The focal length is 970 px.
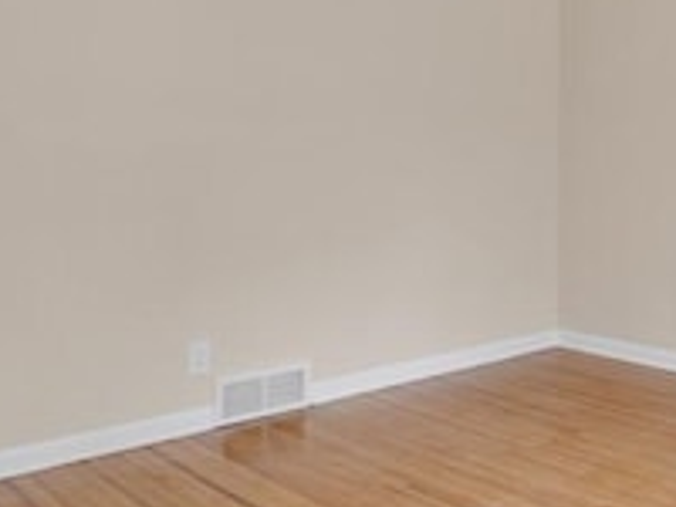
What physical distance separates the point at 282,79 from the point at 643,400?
6.80ft

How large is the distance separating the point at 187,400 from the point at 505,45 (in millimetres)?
2254

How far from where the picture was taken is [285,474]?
11.8 feet

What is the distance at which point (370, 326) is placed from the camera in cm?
456

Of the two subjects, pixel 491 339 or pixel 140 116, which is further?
pixel 491 339

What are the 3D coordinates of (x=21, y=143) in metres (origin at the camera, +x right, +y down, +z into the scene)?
(-1.03, -0.40, 3.74)

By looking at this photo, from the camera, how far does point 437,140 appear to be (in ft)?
15.5

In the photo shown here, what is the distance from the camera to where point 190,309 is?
4118 mm

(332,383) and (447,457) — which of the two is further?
(332,383)

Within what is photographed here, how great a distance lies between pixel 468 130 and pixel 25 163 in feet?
6.56

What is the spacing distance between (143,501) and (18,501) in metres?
0.39

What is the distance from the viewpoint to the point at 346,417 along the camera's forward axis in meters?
4.19

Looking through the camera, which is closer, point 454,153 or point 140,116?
point 140,116

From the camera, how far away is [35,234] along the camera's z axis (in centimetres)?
380

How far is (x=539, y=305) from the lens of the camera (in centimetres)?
519

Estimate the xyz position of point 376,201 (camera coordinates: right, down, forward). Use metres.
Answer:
(0.19, -0.24, 4.54)

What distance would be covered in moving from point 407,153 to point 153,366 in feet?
4.65

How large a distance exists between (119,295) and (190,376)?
43 cm

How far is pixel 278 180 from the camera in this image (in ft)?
14.0

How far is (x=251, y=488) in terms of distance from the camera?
3.49 metres

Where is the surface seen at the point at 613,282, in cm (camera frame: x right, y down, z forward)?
(142, 16, 491)
